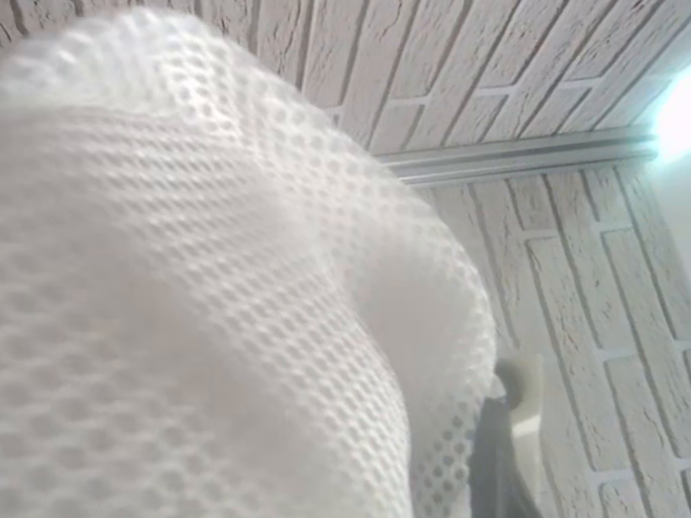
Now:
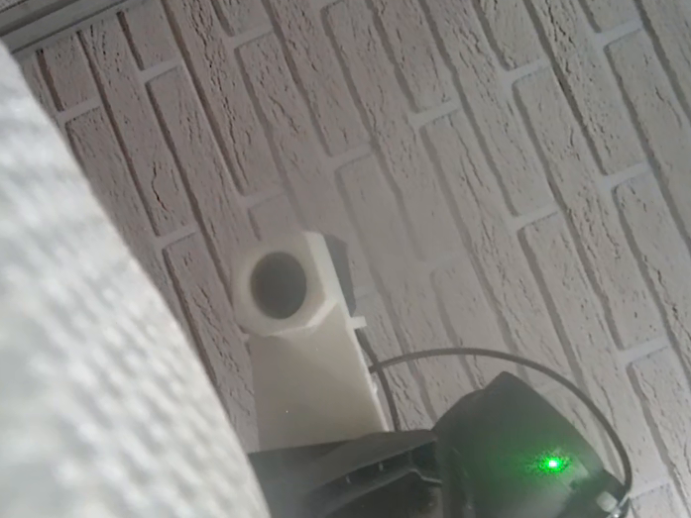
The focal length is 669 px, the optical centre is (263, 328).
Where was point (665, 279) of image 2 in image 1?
out of view
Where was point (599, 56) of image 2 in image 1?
[598, 368]
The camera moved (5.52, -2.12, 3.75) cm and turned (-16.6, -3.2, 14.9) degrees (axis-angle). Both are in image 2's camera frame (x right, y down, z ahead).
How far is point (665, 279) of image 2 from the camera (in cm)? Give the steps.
Same point in image 1: out of view, so can't triangulate
Depth by eye ≈ 62.2 cm
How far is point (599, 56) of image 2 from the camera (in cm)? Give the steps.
Same point in image 1: (598, 368)
Lens distortion: small, but non-square pixels can throw off triangulation
Depth by eye ≈ 63.1 cm
